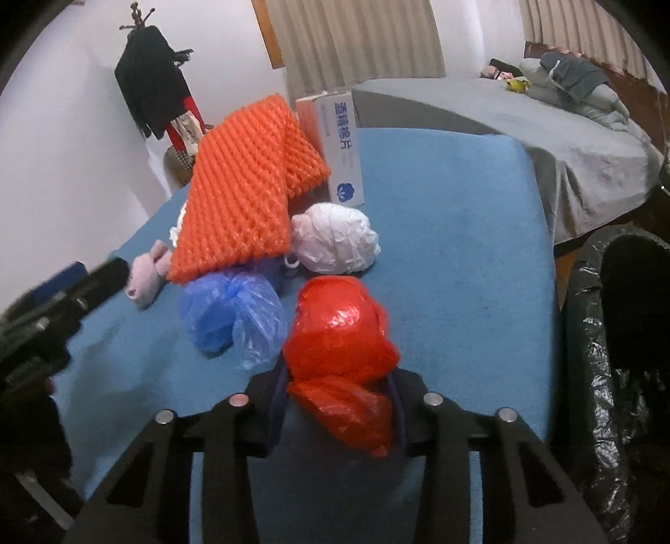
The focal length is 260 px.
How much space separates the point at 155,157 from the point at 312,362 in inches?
75.53

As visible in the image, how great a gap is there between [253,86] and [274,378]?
2.538 metres

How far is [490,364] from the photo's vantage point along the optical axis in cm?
11.1

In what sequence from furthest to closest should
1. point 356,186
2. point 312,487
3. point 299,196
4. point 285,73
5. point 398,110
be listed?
point 285,73
point 398,110
point 356,186
point 299,196
point 312,487

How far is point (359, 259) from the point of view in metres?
0.156

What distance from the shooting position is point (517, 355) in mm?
109

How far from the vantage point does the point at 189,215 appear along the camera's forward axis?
16.7cm

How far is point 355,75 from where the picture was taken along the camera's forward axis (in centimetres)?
177.3

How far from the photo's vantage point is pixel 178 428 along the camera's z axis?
0.060 metres

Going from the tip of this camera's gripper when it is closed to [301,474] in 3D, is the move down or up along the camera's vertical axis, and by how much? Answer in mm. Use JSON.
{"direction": "down", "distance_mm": 53}

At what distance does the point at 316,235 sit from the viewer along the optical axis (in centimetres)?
15.0

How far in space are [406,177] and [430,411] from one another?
9.53 inches

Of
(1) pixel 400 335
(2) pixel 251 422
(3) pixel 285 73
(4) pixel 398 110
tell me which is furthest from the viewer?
(3) pixel 285 73

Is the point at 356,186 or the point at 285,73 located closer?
the point at 356,186

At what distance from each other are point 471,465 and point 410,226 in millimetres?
171

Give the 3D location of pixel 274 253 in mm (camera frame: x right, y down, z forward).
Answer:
(-34, -18, 139)

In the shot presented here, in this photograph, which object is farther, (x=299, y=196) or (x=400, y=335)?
(x=299, y=196)

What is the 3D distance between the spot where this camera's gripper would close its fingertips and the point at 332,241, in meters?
0.065

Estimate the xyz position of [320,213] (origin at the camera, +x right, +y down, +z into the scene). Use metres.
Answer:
(-0.009, -0.042, 0.147)

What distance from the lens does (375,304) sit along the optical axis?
11.7 cm

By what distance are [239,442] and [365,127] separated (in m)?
2.008

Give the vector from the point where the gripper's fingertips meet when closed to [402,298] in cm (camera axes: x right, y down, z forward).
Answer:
(3.9, -2.8, 2.3)

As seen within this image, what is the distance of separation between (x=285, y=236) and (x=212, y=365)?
97 millimetres

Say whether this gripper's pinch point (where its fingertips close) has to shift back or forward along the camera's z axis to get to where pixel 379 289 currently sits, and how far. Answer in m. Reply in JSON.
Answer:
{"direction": "forward", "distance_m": 0.032}

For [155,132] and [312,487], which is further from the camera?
[155,132]

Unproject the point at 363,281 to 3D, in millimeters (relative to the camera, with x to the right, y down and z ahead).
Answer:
(18, -2, 169)

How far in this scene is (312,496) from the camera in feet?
0.290
